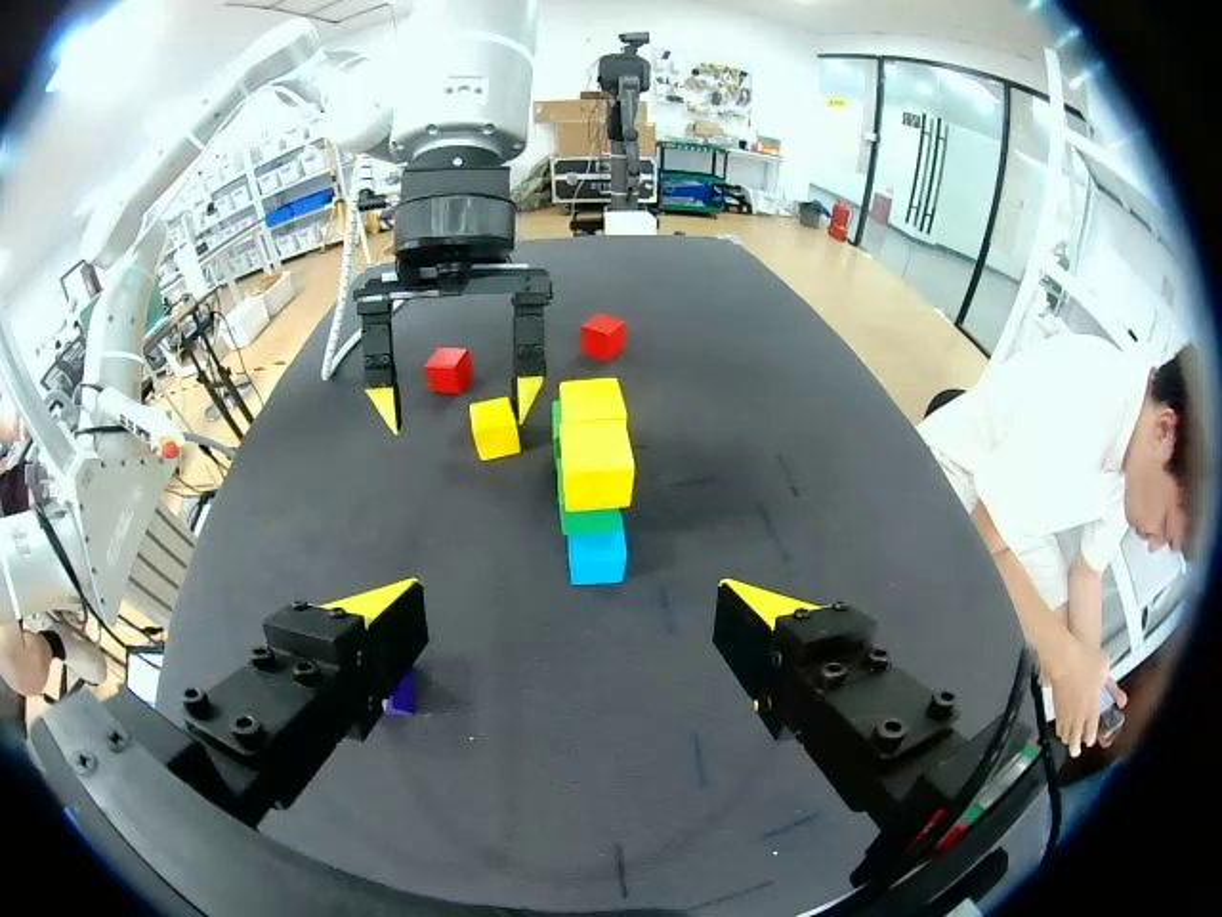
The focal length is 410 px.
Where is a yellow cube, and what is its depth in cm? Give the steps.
Location: (493, 425)
Opposite edges: (489, 400), (500, 458)
Apparent span = √((500 - 489)² + (458 - 400)²) = 59 px
True span ≈ 4.2 cm
Distance = focal length × true span / apparent span = 410 × 4.2 / 59 = 29.2 cm
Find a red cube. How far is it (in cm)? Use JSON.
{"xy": [604, 335], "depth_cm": 35.5}
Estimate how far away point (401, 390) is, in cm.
34.9
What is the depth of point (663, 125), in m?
2.909
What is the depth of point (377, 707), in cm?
6.8
